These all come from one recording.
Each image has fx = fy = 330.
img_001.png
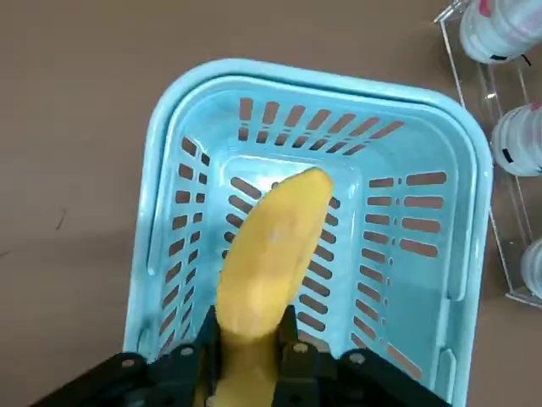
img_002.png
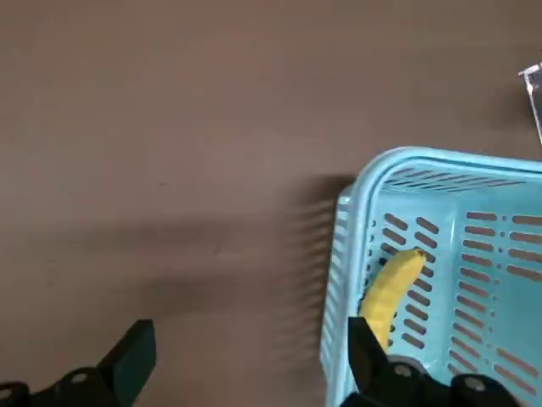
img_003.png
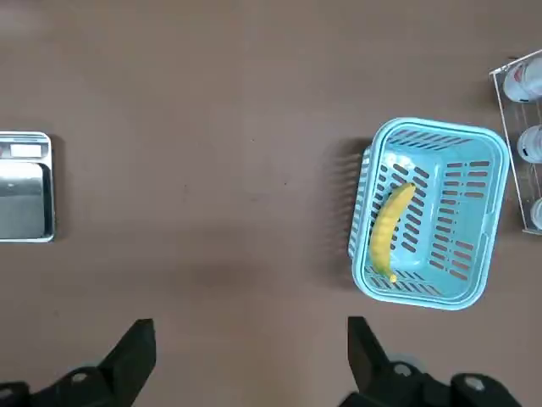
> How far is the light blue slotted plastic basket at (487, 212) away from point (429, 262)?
16.2 cm.
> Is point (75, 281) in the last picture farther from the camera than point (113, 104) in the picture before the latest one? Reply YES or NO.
YES.
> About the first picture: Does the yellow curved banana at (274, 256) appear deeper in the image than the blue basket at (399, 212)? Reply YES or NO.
NO.
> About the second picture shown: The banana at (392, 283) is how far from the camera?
35.6 cm.
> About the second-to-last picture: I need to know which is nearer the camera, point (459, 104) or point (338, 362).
Point (338, 362).
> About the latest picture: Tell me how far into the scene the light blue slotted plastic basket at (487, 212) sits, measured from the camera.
49.1 cm.
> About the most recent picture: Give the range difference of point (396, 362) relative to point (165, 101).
-51.7 cm.
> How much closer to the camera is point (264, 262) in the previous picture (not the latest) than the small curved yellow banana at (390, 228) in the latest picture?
19.4 cm.
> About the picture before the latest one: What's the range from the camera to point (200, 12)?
38.3 cm.
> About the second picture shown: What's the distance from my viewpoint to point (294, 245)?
39.7 cm.
